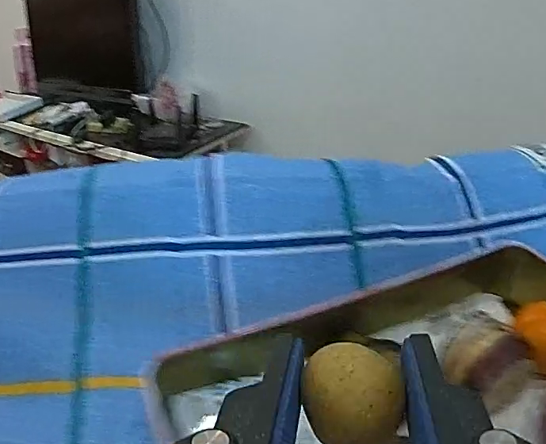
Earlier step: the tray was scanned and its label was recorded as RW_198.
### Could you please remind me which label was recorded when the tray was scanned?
RW_198

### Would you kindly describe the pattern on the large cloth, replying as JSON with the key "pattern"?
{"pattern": "checked, with crossing stripes"}

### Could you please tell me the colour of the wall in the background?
Light grey

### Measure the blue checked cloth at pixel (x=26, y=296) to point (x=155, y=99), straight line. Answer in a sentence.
The 3D distance between the blue checked cloth at pixel (x=26, y=296) and point (x=155, y=99) comes to 138.5 centimeters.

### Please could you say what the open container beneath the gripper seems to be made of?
The container seems to be made of metal.

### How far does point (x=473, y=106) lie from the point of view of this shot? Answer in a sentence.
Measured from the camera, point (x=473, y=106) is 111.5 centimeters away.

